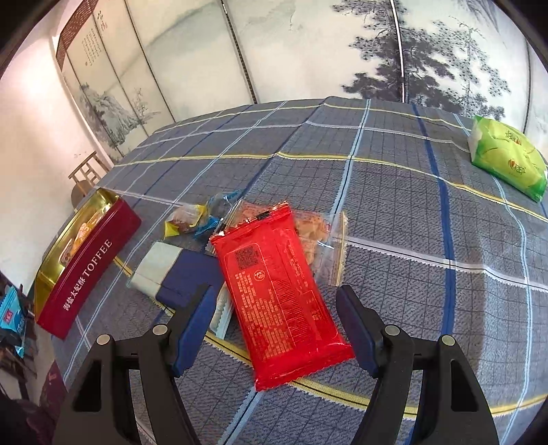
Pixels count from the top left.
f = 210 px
Between the spot at [410, 340] and the spot at [232, 197], the one that lies farther from the camera is the spot at [232, 197].
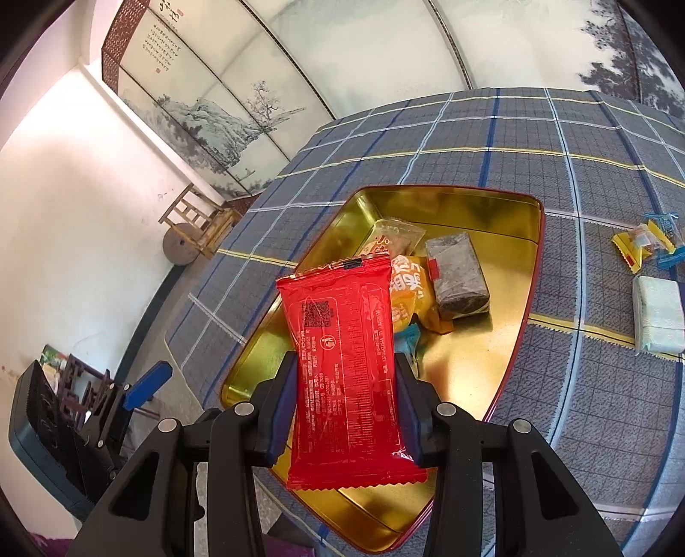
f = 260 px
Between the spot at [157, 210] and the spot at [181, 209], the one that lies farther from the camera is the spot at [157, 210].
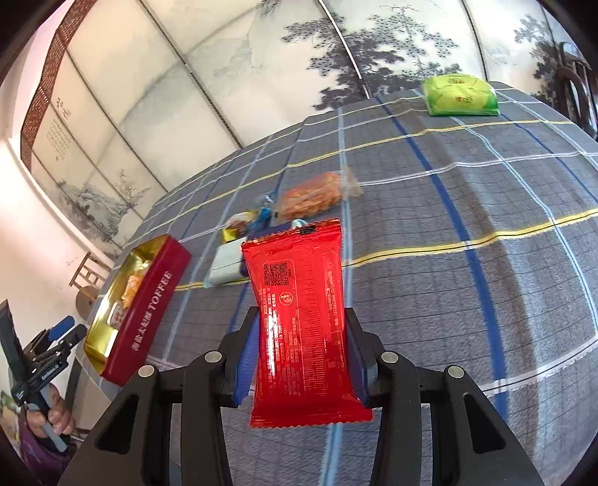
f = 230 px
Between the spot at [319, 329] and the spot at [247, 97], the one that lies farther from the camera is the spot at [247, 97].
